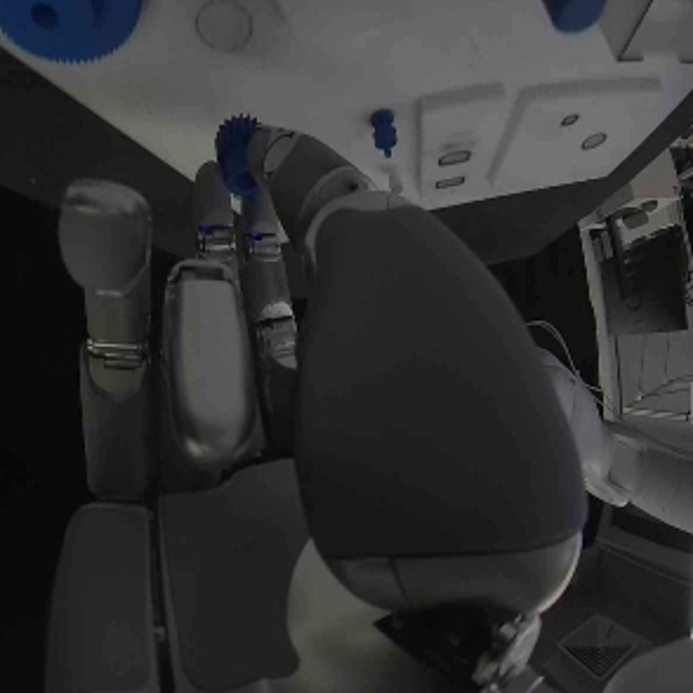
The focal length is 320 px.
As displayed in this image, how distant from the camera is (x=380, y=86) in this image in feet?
0.446

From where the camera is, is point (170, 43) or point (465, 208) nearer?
point (170, 43)

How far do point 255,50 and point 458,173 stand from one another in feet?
0.562

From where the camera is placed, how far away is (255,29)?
94 millimetres

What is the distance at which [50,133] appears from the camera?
0.362ft

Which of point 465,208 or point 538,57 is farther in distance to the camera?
point 465,208

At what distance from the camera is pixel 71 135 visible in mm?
119

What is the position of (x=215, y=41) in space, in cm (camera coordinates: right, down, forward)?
(-5.2, -9.7, 9.4)

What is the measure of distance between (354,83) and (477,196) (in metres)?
0.197

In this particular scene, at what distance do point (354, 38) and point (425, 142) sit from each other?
0.084m

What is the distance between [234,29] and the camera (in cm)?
9.1

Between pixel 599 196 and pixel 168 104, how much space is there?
0.479 meters

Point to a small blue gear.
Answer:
(241,144)

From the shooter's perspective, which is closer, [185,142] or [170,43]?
[170,43]

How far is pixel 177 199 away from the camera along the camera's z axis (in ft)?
0.718

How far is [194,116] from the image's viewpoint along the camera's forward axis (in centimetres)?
13.2

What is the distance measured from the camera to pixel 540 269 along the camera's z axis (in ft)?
4.314

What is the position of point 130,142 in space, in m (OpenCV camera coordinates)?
(-0.127, -0.091, 0.140)
